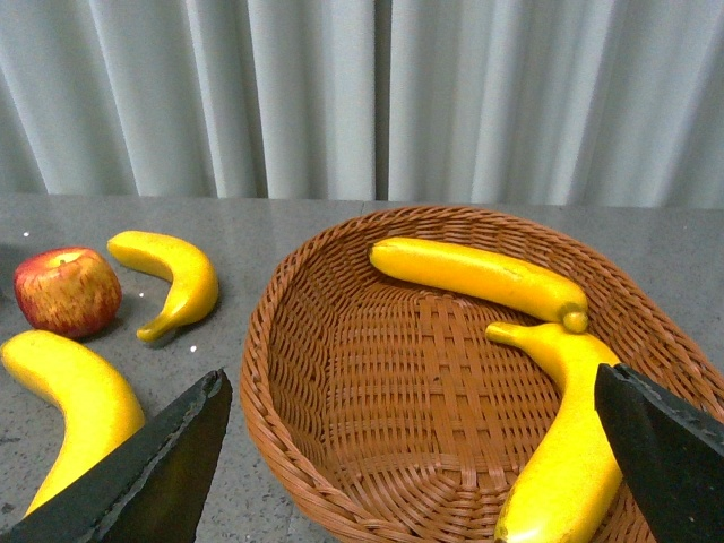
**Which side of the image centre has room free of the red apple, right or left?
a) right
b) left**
a)

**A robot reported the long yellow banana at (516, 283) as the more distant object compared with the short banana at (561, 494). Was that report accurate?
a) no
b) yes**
b)

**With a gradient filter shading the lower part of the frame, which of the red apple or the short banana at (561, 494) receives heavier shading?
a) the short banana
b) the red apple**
a)

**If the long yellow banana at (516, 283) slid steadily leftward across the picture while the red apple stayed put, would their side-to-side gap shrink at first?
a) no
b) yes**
b)

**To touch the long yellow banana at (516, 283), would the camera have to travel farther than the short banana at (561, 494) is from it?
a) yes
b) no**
a)

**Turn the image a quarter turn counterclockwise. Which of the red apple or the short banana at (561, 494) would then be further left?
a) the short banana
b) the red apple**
b)

